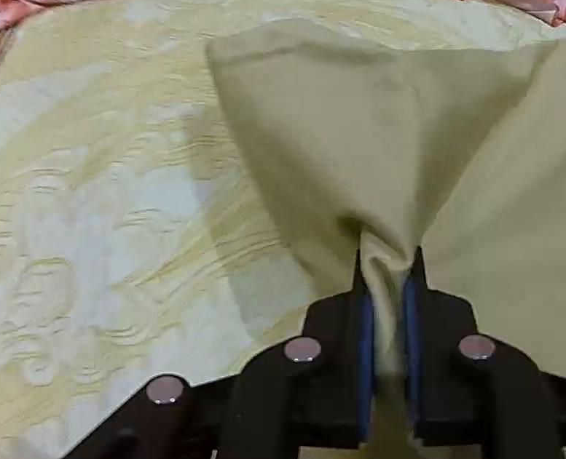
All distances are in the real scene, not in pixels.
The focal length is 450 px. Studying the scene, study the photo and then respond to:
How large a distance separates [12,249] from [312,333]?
0.545ft

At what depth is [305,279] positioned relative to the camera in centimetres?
18.2

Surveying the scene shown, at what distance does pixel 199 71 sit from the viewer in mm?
238

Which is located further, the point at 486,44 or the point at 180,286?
the point at 486,44

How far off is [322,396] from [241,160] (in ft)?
0.493

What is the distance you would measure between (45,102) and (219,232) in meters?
0.136

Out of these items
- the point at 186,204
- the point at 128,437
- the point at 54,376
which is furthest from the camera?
the point at 186,204

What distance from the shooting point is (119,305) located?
0.577 feet

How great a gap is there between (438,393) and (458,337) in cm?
1.5

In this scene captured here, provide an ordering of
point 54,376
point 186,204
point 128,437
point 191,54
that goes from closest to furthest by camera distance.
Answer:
point 128,437 < point 54,376 < point 186,204 < point 191,54

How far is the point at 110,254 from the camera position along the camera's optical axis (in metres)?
0.186

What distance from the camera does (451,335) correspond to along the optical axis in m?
0.082

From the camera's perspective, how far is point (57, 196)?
19.9cm

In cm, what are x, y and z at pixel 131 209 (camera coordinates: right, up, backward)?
(-7.0, 0.7, -19.7)

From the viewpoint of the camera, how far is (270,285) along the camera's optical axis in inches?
7.11

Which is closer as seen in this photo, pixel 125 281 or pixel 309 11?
pixel 125 281

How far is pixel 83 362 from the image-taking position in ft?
0.539

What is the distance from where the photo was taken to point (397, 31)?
0.859 ft

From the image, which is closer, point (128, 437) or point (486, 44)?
point (128, 437)

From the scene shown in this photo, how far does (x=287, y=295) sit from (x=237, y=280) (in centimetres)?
2.1

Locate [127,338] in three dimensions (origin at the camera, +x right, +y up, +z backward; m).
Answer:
(-0.064, -0.045, -0.170)

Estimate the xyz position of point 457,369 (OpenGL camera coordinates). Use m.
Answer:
(0.030, -0.027, -0.075)
